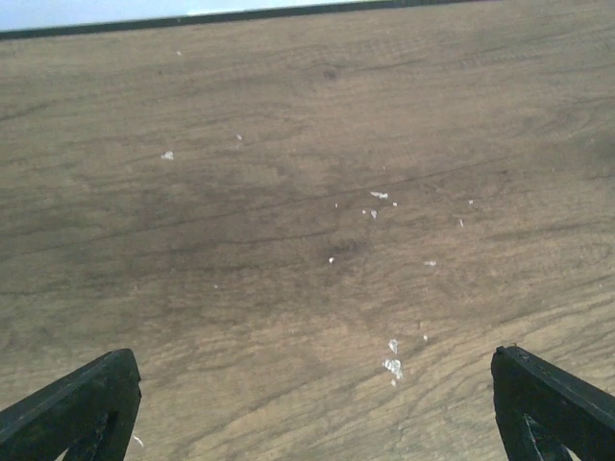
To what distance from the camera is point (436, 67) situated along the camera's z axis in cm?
39.7

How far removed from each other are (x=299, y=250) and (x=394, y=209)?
8.9 cm

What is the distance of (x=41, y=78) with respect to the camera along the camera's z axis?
349mm

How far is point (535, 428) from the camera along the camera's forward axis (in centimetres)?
8.1

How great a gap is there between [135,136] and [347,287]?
0.740 feet

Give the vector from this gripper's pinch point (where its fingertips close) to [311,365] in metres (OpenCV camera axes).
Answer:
(0.000, 0.056, 0.165)

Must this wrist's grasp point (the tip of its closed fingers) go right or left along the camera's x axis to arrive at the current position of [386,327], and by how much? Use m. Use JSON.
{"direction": "right", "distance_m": 0.055}

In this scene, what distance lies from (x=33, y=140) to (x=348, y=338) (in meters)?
0.311

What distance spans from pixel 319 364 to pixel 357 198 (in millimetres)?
139

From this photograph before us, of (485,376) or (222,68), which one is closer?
(485,376)

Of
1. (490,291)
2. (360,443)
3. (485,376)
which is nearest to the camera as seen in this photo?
(360,443)

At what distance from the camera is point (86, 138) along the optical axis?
0.324 m

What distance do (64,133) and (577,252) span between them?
451mm

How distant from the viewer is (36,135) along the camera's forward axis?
322 mm

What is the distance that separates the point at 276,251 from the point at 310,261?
28 millimetres

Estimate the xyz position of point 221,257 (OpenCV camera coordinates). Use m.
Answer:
(-0.069, 0.018, 0.288)

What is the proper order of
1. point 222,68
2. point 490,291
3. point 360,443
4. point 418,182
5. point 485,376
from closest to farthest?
point 360,443
point 485,376
point 490,291
point 418,182
point 222,68

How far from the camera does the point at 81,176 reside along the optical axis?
30.8 centimetres

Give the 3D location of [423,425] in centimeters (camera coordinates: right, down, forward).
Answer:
(7.5, 12.8, 24.9)

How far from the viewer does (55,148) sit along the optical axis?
0.317 m

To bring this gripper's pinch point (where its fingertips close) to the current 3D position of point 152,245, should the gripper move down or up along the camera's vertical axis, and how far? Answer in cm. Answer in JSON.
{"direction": "up", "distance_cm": 2.6}

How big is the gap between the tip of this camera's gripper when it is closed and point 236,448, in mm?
179

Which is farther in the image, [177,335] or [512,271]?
[512,271]

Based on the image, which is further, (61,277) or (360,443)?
(61,277)

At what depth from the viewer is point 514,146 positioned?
35.9 cm

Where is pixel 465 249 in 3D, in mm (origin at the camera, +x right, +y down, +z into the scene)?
(127, 13, 308)

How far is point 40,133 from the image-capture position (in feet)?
1.059
